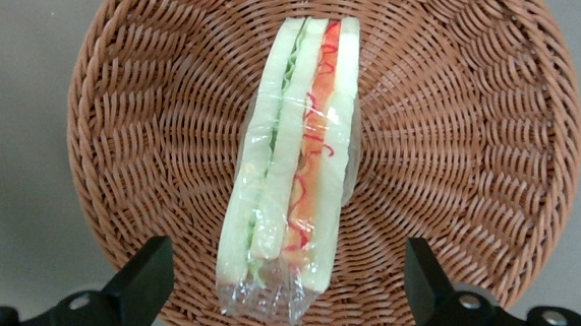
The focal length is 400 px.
To push the basket at column 471, row 71 off the nearer of the photo's left and right edges, which side of it do I poke, left or right?
left
Would panning the wrist camera slightly left bring the basket at column 471, row 71 nearer the image centre?
no
